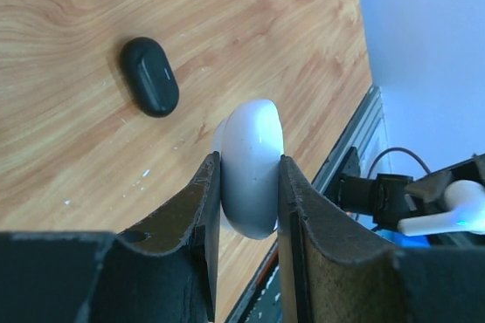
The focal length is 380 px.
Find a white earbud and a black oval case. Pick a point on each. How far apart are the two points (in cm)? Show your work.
White earbud: at (473, 216), depth ≈ 12.3 cm
Black oval case: at (143, 61), depth ≈ 28.9 cm
Difference in the image plane ≈ 17.3 cm
Depth difference = 28.9 − 12.3 = 16.6 cm
Straight-line distance = √(difference in the image plane² + depth difference²) = √(17.3² + 16.6²) = 24.0 cm
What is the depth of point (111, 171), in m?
0.292
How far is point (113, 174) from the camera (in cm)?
29.3
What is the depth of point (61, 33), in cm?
25.6
